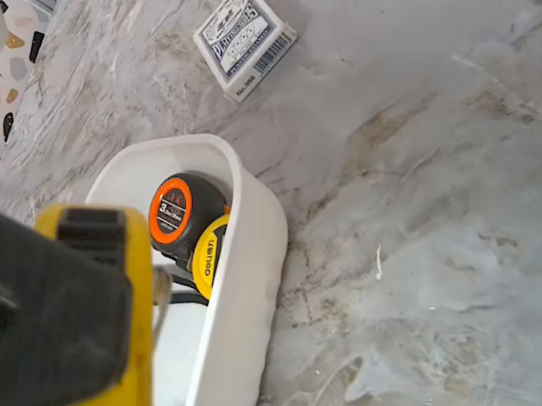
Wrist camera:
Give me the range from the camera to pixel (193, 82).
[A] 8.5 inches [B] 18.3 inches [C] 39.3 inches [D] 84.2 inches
B
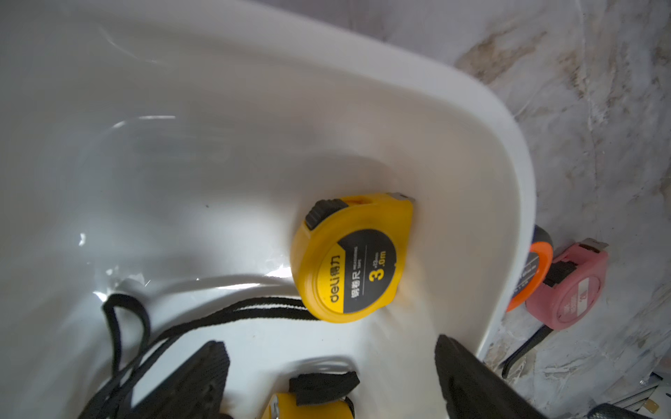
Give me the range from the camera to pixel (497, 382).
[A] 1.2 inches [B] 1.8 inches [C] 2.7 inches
C
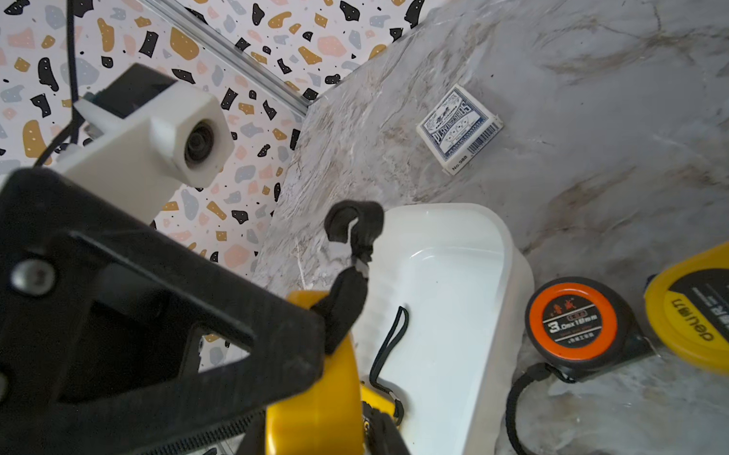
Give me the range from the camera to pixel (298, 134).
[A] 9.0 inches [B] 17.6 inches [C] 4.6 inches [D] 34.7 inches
D
